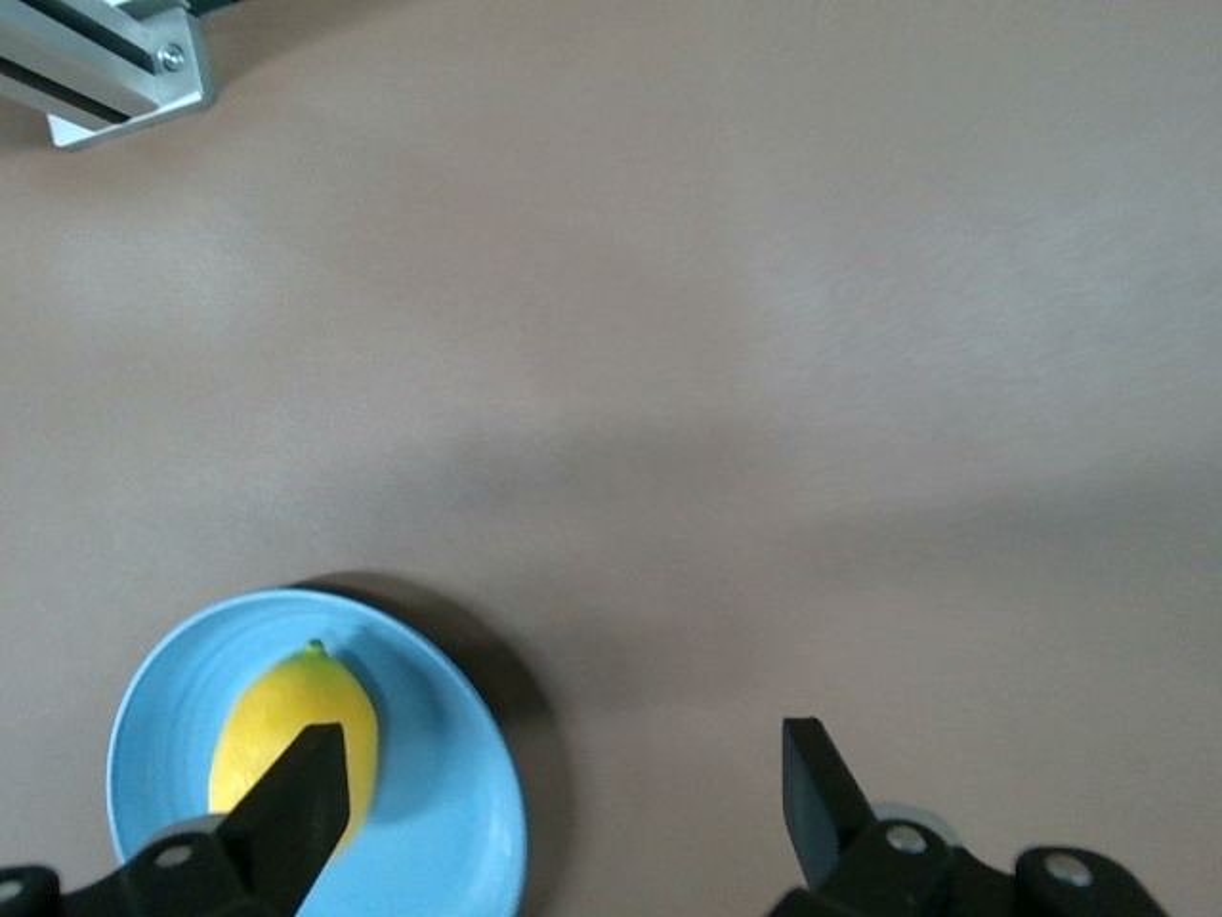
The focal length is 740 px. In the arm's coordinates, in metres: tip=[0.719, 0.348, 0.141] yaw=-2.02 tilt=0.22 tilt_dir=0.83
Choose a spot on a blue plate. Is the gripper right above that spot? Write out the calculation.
Blue plate: at (440, 849)
Going straight down, the gripper lands at: (656, 589)
Offset right in the image ≈ -0.091 m
Offset up in the image ≈ -0.110 m
Image right, in the arm's axes = (cos(yaw), sin(yaw)) = (cos(-2.02), sin(-2.02)) = (-0.434, -0.901)
Image up, in the arm's axes = (-sin(yaw), cos(yaw)) = (0.901, -0.434)
Move = offset right × image right + offset up × image up = -0.091 × (-0.434, -0.901) + (-0.110) × (0.901, -0.434) = (-0.060, 0.130) m
New position = tip + move = (0.719, 0.348) + (-0.060, 0.130) = (0.659, 0.478) m
Distance to move = √((-0.060)² + 0.130²) = 0.143 m
Lined up (within 0.02 m)? 0.143 ≥ 0.02, so no
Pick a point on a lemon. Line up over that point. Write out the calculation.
Lemon: at (308, 688)
Going straight down, the gripper lands at: (656, 589)
Offset right in the image ≈ -0.129 m
Offset up in the image ≈ -0.032 m
Image right, in the arm's axes = (cos(yaw), sin(yaw)) = (cos(-2.02), sin(-2.02)) = (-0.434, -0.901)
Image up, in the arm's axes = (-sin(yaw), cos(yaw)) = (0.901, -0.434)
Move = offset right × image right + offset up × image up = -0.129 × (-0.434, -0.901) + (-0.032) × (0.901, -0.434) = (0.027, 0.130) m
New position = tip + move = (0.719, 0.348) + (0.027, 0.130) = (0.746, 0.478) m
Distance to move = √(0.027² + 0.130²) = 0.133 m
Lined up before the move (within 0.02 m)? 0.133 ≥ 0.02, so no
